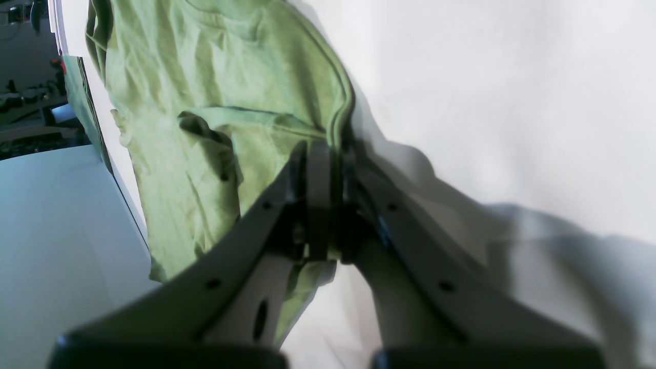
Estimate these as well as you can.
The depth of pixel (x=603, y=268) is 7.4 centimetres.
Along the camera's viewing axis, pixel (x=527, y=260) is 8.7 centimetres out.
Of the two, pixel (x=27, y=323) and pixel (x=217, y=50), the farther is pixel (x=27, y=323).
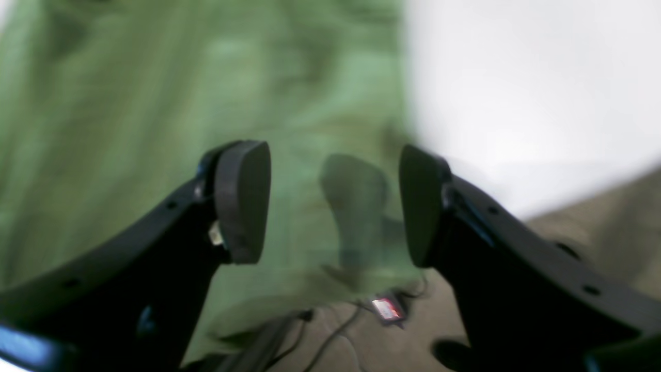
The depth of pixel (x=559, y=101) is 13.3 centimetres.
Along the camera's viewing axis, pixel (x=458, y=129) is 15.2 centimetres out.
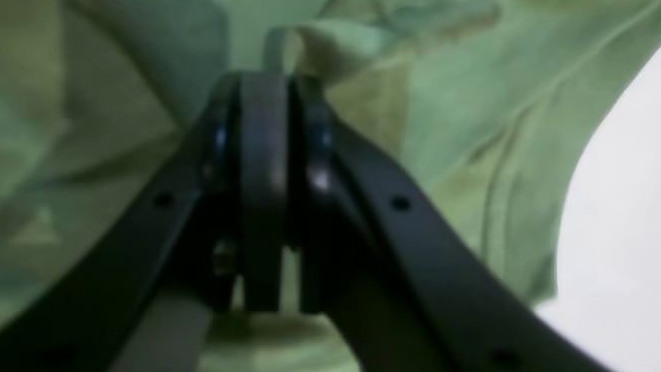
The depth of pixel (x=569, y=112) is 19.7 centimetres.
Along the camera's viewing axis, pixel (x=489, y=114) is 17.6 centimetres out.
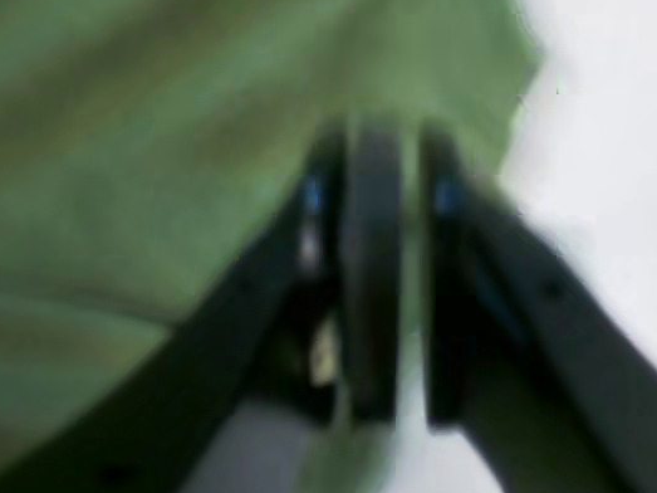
The depth of pixel (x=363, y=457) is 22.1 centimetres.
Along the camera's viewing axis, pixel (x=192, y=140) is 19.7 centimetres out.
